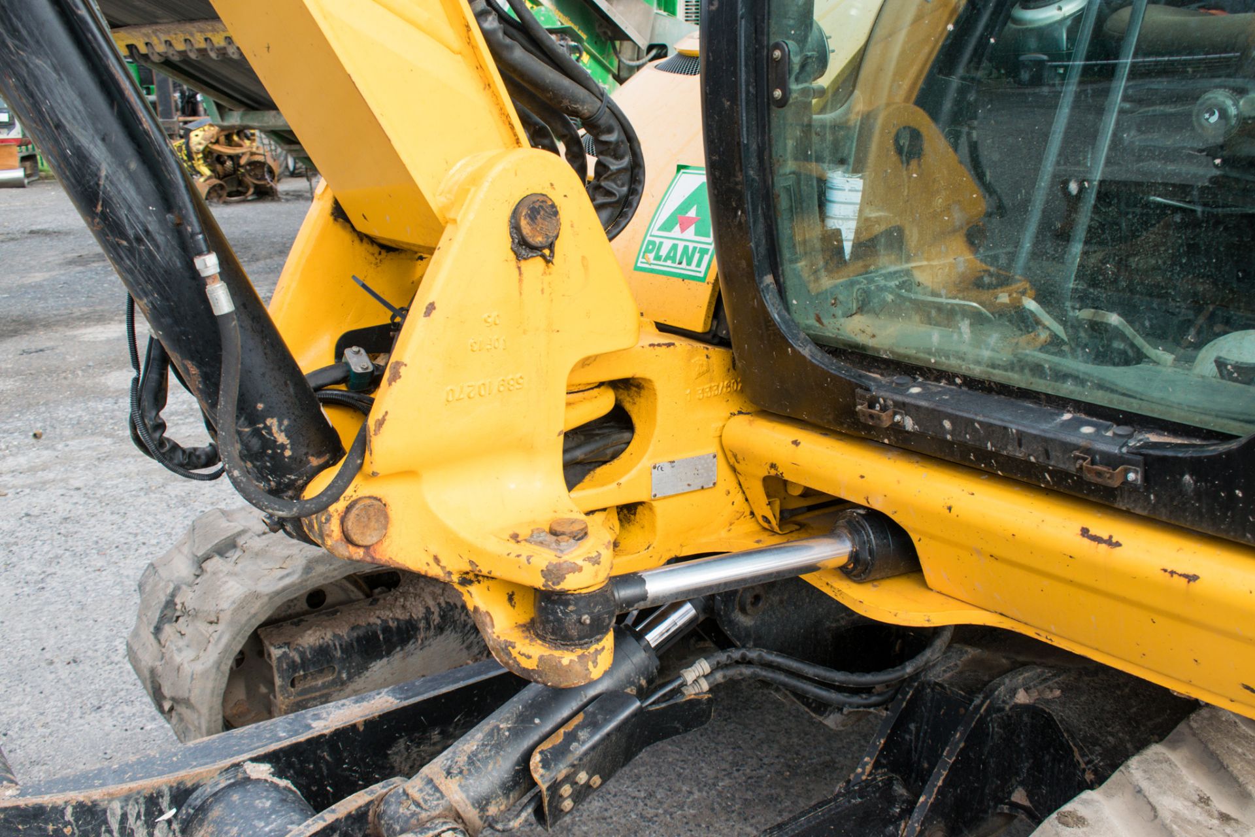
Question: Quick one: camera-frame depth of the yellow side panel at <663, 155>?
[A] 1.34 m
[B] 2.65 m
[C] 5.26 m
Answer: B

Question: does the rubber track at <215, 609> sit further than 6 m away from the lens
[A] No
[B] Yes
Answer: A

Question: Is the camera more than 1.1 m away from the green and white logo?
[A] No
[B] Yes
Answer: B

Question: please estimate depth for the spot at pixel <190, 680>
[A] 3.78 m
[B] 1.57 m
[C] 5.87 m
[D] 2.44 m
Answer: D

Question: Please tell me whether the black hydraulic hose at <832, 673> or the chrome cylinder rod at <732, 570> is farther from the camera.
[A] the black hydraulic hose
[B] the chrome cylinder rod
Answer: A

